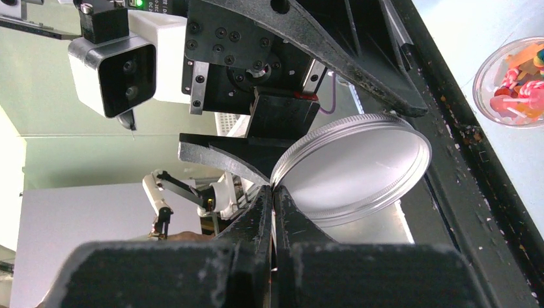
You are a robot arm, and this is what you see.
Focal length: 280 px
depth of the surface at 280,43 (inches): 7.2
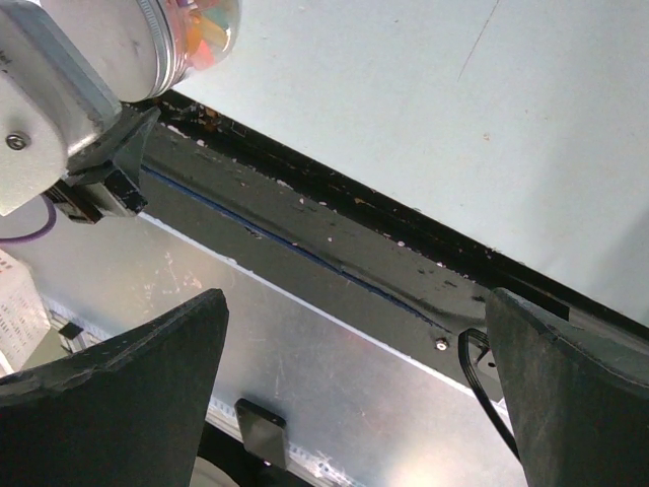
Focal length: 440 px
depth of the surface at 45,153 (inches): 5.3
